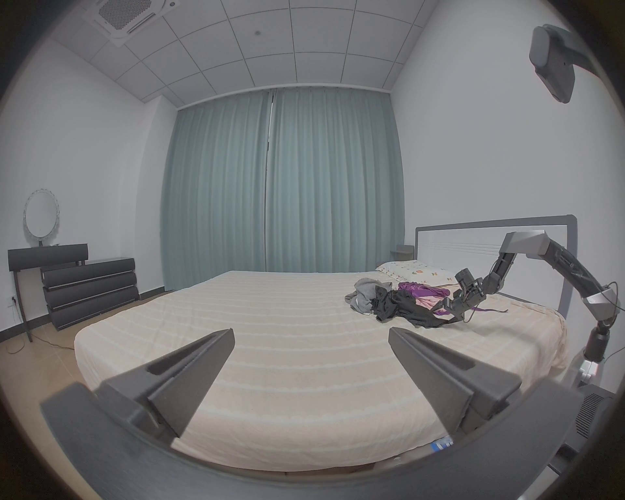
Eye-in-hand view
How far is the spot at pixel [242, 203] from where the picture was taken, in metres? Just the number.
1.899
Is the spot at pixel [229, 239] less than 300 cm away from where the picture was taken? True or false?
true
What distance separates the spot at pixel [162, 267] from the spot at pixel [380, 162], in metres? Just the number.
3.318
